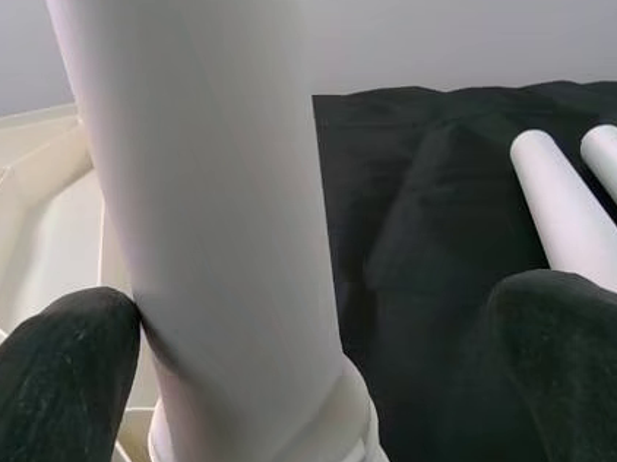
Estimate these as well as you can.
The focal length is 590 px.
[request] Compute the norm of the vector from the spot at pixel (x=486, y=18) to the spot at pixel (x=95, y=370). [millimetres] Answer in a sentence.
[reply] Measured point to point, the spot at pixel (x=486, y=18) and the spot at pixel (x=95, y=370) are 539mm apart.
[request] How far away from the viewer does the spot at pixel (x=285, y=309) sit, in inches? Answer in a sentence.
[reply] The spot at pixel (x=285, y=309) has a depth from the camera of 3.5in.
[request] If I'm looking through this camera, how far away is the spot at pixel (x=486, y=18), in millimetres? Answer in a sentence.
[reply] In this image, the depth of the spot at pixel (x=486, y=18) is roughly 539mm.
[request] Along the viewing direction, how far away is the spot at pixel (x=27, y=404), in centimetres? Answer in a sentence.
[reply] Seen from the camera, the spot at pixel (x=27, y=404) lies at a depth of 6.0cm.
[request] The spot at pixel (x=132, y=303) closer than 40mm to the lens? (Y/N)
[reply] N
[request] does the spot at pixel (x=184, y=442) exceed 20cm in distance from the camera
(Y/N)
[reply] N
